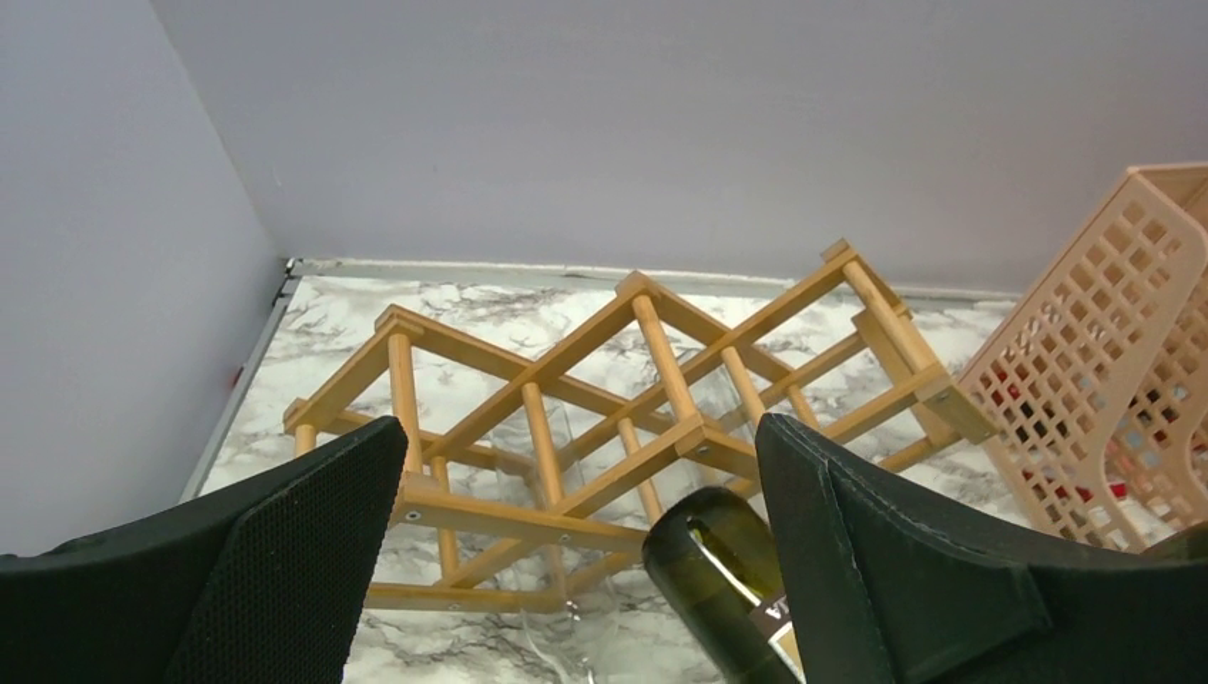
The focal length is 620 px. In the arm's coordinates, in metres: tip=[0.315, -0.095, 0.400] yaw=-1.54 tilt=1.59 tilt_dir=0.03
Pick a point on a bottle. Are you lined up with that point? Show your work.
Bottle: at (711, 562)
Spot straight below the gripper: below the picture
Gap right in the picture ≈ 0.076 m
Gap up in the picture ≈ 0.049 m
Picture right, in the arm's axes = (cos(yaw), sin(yaw)) = (cos(-1.54), sin(-1.54)) = (0.031, -1.000)
Picture up, in the arm's axes = (-sin(yaw), cos(yaw)) = (1.000, 0.031)
Move = gap right * picture right + gap up * picture up = 0.076 * (0.031, -1.000) + 0.049 * (1.000, 0.031) = (0.051, -0.074) m
New position = tip + move = (0.315, -0.095) + (0.051, -0.074) = (0.366, -0.169) m
Distance to move = sqrt(0.051^2 + (-0.074)^2) = 0.090 m
Lined up (within 0.02 m)? 0.090 >= 0.02, so no
